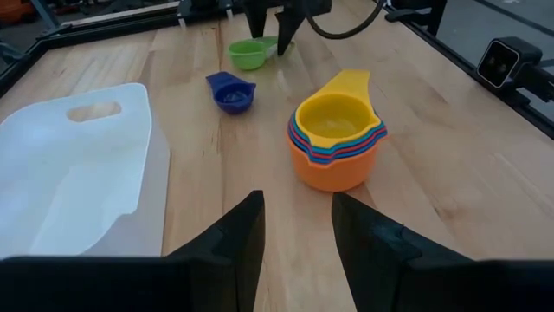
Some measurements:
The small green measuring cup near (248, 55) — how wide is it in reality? The small green measuring cup near (248, 55): about 77 mm.
